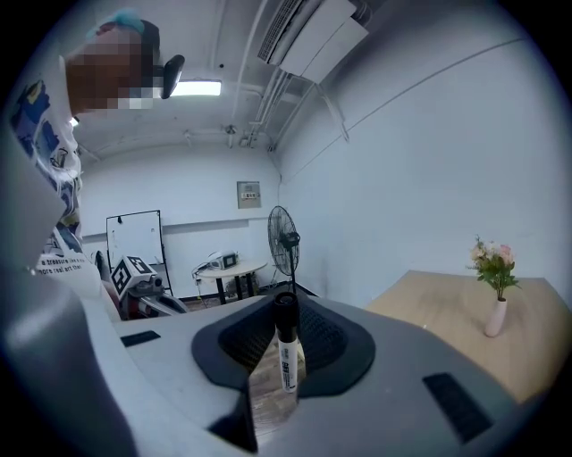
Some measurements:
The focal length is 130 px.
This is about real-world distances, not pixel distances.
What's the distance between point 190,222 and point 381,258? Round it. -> 2.7 meters or so.
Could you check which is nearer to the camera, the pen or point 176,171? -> The pen is nearer.
